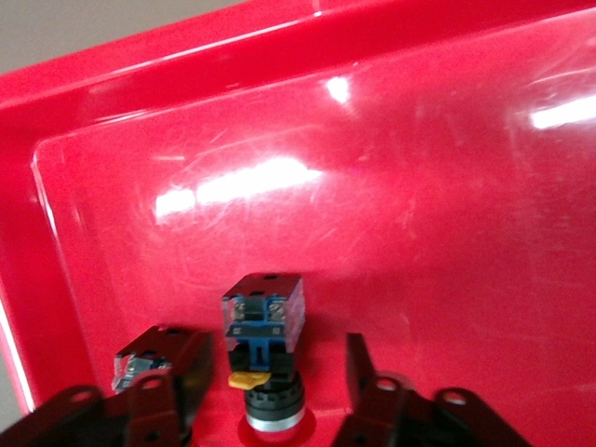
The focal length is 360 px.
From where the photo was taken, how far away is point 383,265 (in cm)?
17.3

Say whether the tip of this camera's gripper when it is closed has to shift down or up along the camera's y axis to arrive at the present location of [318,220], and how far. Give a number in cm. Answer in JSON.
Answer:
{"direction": "up", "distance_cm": 6.6}

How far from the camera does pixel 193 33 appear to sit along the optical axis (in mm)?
141

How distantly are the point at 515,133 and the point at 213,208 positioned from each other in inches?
5.60

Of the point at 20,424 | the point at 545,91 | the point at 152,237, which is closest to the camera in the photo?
the point at 20,424

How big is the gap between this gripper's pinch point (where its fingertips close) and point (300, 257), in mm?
51

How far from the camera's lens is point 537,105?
149 millimetres

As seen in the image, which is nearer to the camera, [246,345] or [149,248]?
[246,345]

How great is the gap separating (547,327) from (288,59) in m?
0.167

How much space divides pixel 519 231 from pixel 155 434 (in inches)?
6.23

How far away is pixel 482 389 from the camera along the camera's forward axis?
6.89 inches

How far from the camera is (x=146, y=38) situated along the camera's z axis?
14.5 cm

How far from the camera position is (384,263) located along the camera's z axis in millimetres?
173

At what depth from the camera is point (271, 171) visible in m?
0.174

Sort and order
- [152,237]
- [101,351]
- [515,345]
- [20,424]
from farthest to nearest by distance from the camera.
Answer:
[101,351] > [152,237] > [515,345] > [20,424]

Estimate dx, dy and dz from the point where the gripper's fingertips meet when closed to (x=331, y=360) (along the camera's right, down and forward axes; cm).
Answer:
(2.6, 0.7, 2.3)

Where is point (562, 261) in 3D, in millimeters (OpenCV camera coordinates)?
(116, 15, 158)

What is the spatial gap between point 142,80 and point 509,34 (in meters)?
0.156

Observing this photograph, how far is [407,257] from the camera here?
0.170 meters

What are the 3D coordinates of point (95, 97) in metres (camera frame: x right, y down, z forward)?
(-0.094, -0.059, 0.163)

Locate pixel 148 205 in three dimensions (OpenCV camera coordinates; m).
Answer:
(-0.080, -0.012, 0.189)

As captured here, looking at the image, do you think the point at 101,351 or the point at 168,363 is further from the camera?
the point at 101,351

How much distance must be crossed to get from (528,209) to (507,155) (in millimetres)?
26

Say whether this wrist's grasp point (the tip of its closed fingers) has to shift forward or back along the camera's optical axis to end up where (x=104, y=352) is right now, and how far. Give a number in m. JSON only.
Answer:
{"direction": "forward", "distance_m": 0.048}

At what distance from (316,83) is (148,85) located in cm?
7.5

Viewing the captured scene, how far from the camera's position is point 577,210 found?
15.4cm

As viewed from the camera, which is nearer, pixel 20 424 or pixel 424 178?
pixel 20 424
